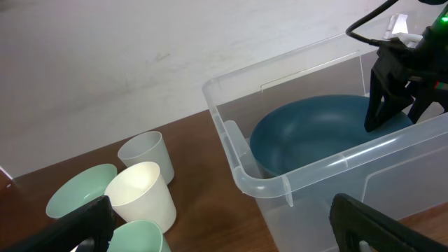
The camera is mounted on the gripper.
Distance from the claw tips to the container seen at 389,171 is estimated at 0.16 m.
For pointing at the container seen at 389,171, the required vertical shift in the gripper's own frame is down.
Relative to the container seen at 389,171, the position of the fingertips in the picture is lower.
